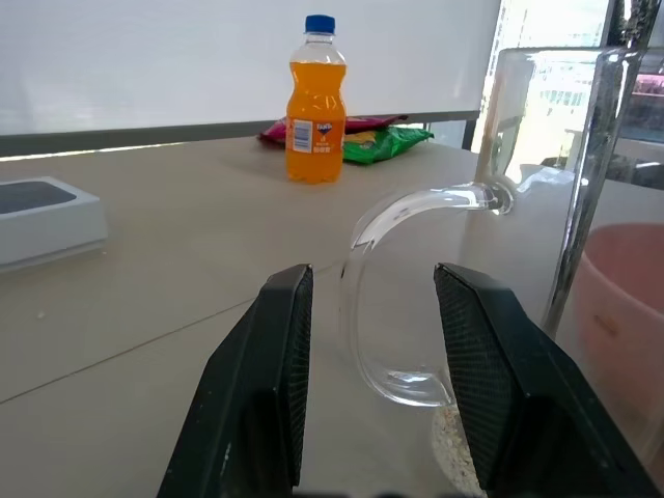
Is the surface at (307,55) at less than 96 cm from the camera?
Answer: yes
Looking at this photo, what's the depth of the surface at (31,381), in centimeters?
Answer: approx. 16.2 cm
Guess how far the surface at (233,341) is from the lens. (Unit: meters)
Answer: approx. 0.071 m
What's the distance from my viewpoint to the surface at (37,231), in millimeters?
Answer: approx. 240 mm
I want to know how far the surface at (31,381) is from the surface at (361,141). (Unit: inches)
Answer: approx. 18.8 in
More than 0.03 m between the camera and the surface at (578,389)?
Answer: yes
